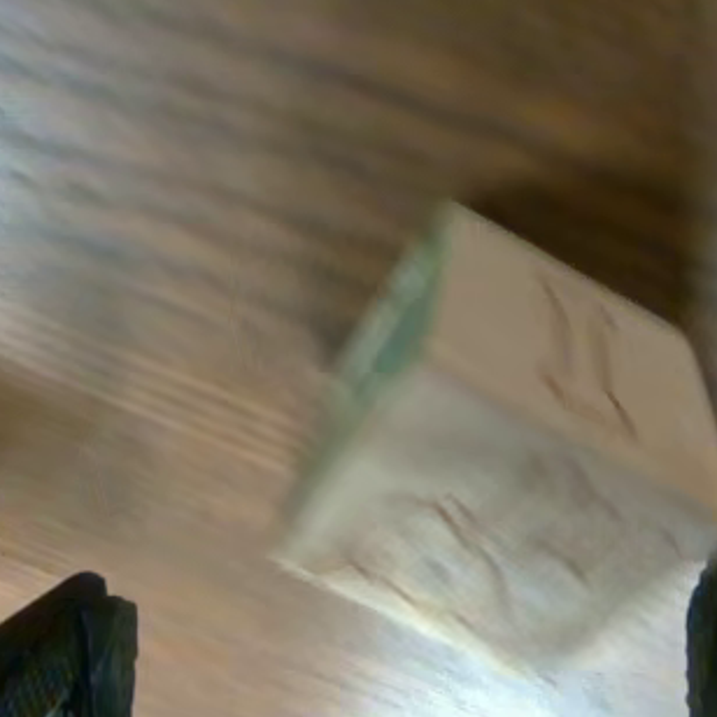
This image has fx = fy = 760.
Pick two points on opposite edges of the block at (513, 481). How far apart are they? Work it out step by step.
Actual span ≈ 4.0 cm
Endpoints: (428, 631), (618, 298)
Span in the image = √((618 − 428)² + (631 − 298)²) = 383 px
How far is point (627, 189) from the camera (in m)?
0.077
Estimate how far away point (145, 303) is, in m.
0.095
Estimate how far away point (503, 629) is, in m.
0.073
